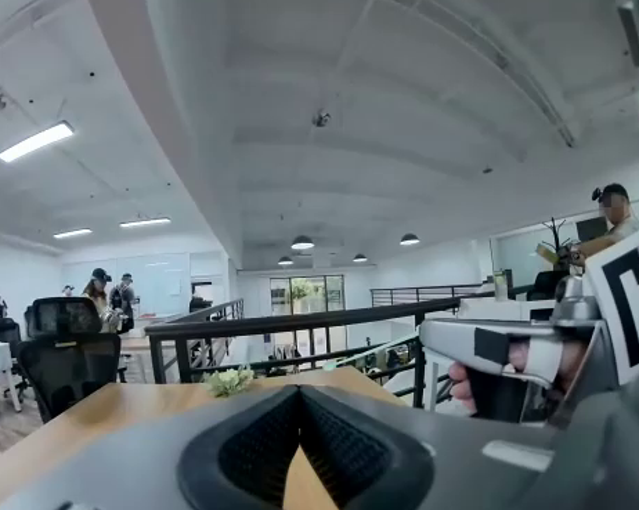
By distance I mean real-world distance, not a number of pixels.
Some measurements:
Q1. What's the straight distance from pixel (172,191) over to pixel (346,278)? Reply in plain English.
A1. Straight line: 6.23 m.

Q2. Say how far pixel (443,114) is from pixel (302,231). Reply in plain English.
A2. Roughly 5.82 m in a straight line.

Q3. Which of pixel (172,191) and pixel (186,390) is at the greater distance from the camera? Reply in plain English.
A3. Pixel (172,191), I'd say.

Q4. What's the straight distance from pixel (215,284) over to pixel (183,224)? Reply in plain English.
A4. Around 1.86 m, point to point.

